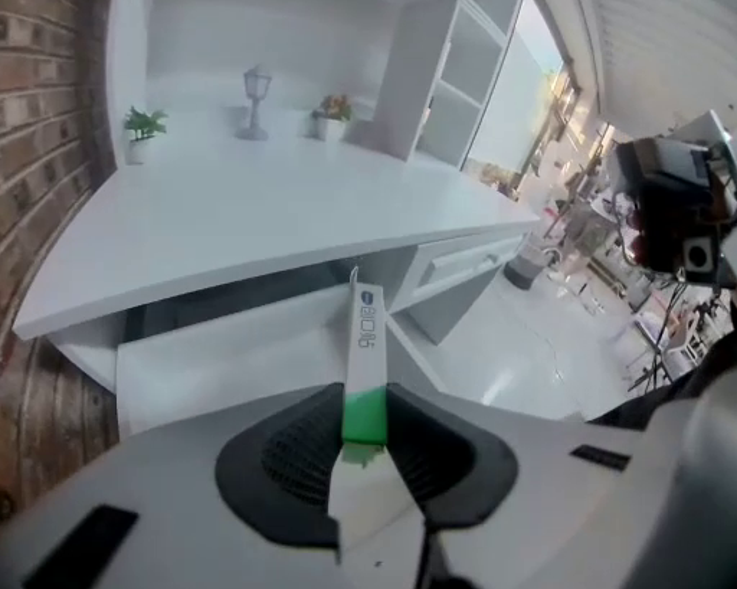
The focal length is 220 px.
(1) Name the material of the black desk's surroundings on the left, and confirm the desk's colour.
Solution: Brick; the desk is white, not black.
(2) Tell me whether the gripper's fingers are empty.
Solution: No, they're holding a slim box.
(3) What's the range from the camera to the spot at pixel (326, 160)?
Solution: The depth at the spot at pixel (326, 160) is 389 mm.
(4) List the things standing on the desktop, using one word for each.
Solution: Plant, lantern, flowerpot, shelf
